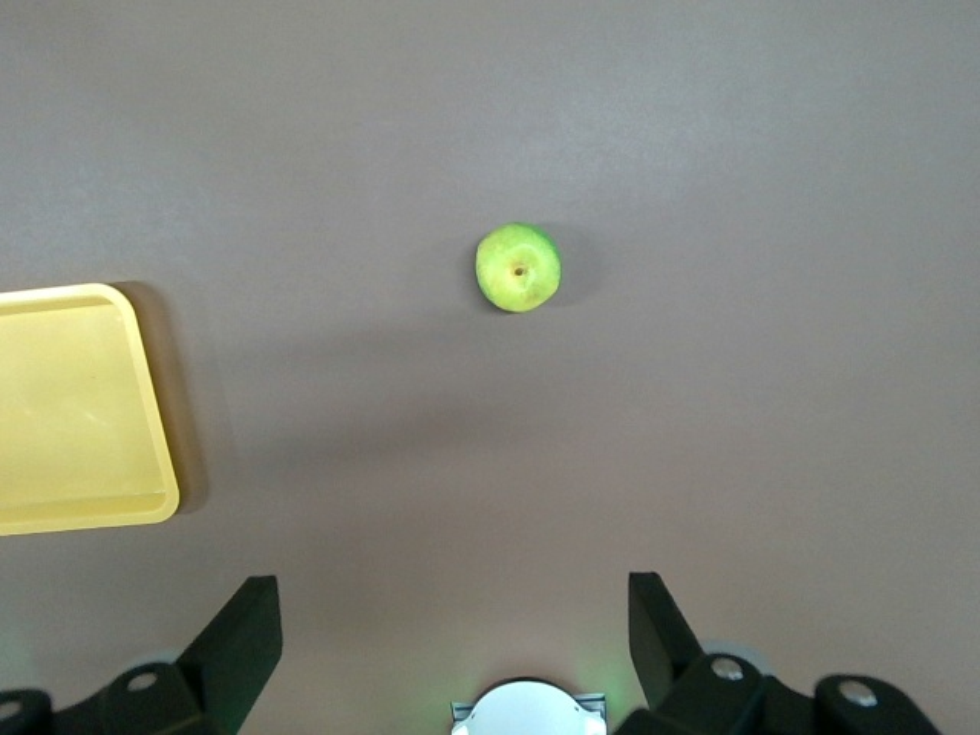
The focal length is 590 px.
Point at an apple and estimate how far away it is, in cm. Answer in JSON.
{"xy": [518, 261], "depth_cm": 52.3}
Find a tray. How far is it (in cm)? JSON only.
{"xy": [86, 463], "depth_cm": 65.8}
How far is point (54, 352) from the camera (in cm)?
62.8
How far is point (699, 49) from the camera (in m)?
0.531
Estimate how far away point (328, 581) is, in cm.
68.2
